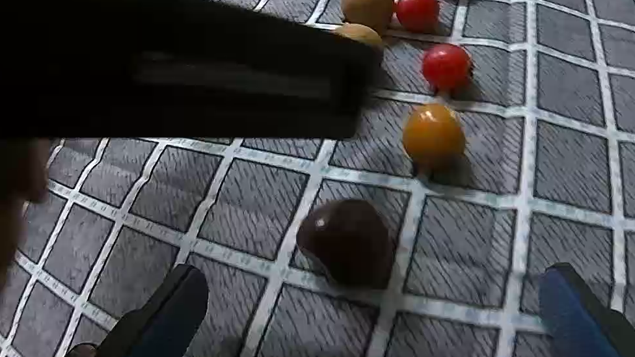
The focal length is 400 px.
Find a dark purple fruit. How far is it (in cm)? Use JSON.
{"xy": [343, 237], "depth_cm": 11.6}
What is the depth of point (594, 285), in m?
0.115
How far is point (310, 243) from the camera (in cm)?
11.8
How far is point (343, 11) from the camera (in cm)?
19.2
